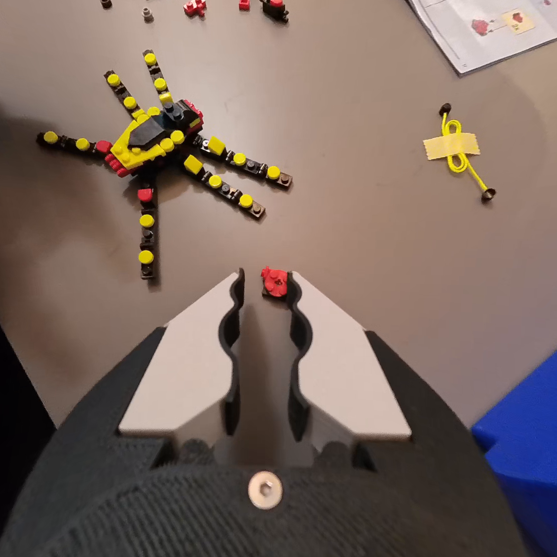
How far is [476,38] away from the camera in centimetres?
22.2

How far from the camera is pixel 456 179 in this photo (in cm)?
19.2

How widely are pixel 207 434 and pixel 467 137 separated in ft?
0.77

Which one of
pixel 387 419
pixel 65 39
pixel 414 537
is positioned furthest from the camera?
pixel 65 39

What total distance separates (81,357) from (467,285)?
23.1 centimetres

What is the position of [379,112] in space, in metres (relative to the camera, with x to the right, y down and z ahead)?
(0.069, -0.113, 0.205)

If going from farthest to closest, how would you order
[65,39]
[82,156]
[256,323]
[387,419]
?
[65,39], [82,156], [256,323], [387,419]

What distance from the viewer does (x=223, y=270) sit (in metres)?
0.17

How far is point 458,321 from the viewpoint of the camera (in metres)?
0.17

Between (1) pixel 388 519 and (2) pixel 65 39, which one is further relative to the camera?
(2) pixel 65 39

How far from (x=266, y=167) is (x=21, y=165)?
0.17 metres

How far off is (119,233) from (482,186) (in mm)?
234

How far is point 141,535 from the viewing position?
4.0 centimetres

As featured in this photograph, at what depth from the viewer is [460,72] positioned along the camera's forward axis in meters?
0.21

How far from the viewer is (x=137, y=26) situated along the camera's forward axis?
0.23m

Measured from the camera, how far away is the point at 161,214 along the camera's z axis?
0.594 feet

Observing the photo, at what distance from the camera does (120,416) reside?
6.2cm

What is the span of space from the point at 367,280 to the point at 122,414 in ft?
0.47

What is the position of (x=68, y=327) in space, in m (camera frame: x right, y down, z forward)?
(-0.126, 0.030, 0.159)

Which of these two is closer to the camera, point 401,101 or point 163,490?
point 163,490

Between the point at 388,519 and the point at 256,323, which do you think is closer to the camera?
the point at 388,519

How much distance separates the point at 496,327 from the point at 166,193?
21.7 cm

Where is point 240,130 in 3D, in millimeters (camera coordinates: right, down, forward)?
(-27, -101, 200)
